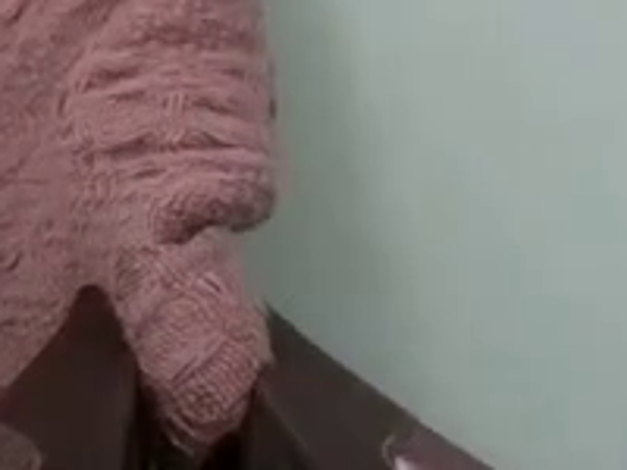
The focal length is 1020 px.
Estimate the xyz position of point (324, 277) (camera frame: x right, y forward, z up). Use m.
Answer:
(0.001, 0.153, -0.006)

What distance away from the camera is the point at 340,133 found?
164mm

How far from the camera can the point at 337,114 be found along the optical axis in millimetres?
166

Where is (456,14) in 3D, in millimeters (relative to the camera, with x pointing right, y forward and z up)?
(23, 175, 37)

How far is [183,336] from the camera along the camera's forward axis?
90 mm

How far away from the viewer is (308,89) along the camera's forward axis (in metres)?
0.17

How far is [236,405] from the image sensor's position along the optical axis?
0.09m

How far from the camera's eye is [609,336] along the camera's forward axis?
0.15 m

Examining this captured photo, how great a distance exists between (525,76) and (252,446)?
0.340ft

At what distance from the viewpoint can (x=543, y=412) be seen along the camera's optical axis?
144mm

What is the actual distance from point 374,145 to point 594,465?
54 millimetres

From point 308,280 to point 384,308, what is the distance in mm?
11

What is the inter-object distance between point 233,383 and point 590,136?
0.10 m

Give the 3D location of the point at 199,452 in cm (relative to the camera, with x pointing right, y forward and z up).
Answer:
(-1.0, 8.8, -1.9)

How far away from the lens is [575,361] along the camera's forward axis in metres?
0.15

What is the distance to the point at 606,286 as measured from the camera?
0.502 ft
